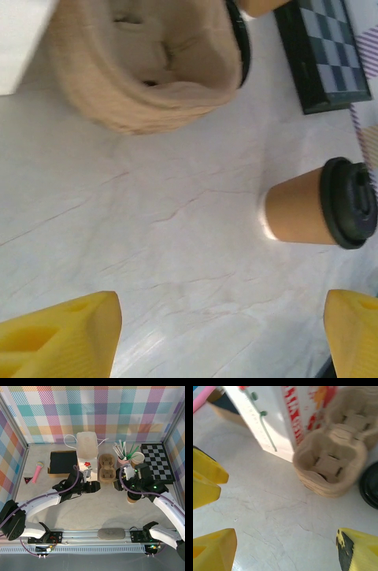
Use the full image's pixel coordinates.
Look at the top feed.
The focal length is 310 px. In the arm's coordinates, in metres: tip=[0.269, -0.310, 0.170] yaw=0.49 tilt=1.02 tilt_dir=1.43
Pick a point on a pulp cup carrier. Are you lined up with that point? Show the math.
Pulp cup carrier: at (145, 75)
Where the gripper would land if lowered vertically: (57, 296)
Offset right in the image ~ 0.018 m
Offset up in the image ~ 0.144 m
Image right, in the arm's axes = (cos(yaw), sin(yaw)) = (cos(0.49), sin(0.49)) = (0.882, 0.471)
Image up, in the arm's axes = (-sin(yaw), cos(yaw)) = (-0.471, 0.882)
Move = offset right * image right + offset up * image up = 0.018 * (0.882, 0.471) + 0.144 * (-0.471, 0.882) = (-0.052, 0.135) m
Target = tip + move = (0.269, -0.310) + (-0.052, 0.135) = (0.217, -0.175) m
Distance to move = sqrt((-0.052)**2 + 0.135**2) = 0.145 m
Lined up (within 0.02 m)? 0.145 >= 0.02, so no
